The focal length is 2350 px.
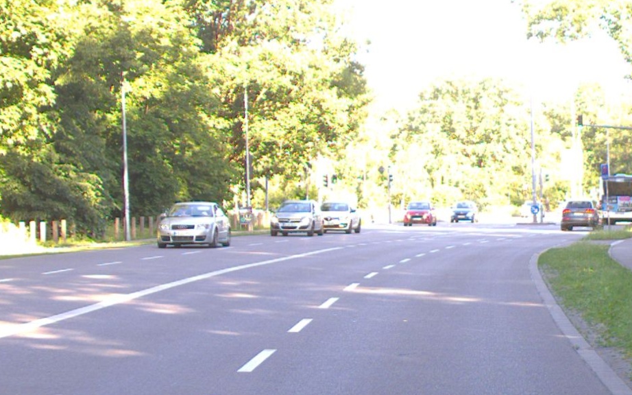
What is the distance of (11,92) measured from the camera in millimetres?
61990

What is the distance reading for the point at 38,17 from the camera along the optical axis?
62.2m

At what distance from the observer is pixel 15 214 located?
3005 inches

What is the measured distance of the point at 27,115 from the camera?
2558 inches

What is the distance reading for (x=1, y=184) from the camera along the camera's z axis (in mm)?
77428
